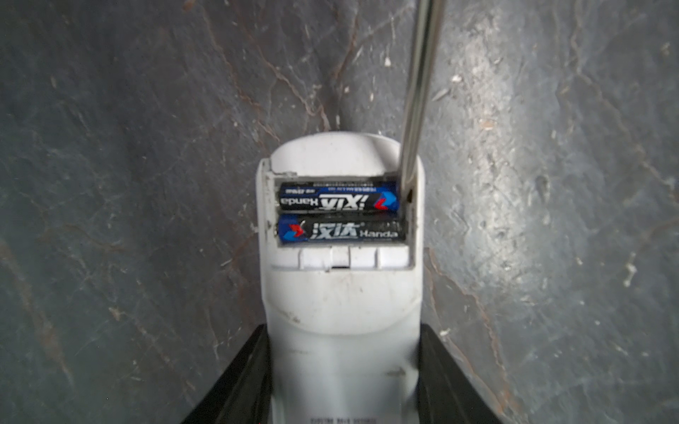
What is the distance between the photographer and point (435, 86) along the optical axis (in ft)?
0.286

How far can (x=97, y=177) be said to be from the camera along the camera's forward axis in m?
0.103

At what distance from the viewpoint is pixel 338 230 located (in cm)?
7.9

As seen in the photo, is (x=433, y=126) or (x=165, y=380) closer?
(x=433, y=126)

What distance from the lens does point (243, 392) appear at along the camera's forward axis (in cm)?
6.6

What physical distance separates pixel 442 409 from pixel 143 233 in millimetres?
128

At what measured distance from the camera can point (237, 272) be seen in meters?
0.102

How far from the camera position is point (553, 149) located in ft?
0.282

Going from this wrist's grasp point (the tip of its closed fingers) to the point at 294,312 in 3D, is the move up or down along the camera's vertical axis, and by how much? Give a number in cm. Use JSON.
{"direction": "up", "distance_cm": 1.7}

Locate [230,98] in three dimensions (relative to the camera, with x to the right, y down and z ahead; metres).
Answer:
(-0.045, -0.040, 0.094)

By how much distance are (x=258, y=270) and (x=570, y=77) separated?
0.136m

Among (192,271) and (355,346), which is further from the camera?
(192,271)

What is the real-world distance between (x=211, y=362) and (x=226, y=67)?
120 millimetres

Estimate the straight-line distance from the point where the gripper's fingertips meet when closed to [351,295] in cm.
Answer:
2.8

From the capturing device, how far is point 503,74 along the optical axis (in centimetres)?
8.5

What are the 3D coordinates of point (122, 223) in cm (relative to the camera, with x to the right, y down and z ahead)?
(-9.8, 0.8, 10.4)

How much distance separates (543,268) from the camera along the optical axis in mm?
91

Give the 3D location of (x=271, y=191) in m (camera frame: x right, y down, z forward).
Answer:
(-0.024, -0.004, 0.079)

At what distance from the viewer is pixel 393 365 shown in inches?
3.26

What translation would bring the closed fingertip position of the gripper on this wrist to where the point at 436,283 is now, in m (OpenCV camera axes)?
(0.038, -0.021, 0.001)

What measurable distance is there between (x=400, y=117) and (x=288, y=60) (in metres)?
0.047

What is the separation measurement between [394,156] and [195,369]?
12.5cm

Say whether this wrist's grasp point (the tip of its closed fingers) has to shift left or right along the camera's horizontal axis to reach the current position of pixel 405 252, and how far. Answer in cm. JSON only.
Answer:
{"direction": "right", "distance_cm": 2.1}

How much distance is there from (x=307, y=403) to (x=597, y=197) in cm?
12.7
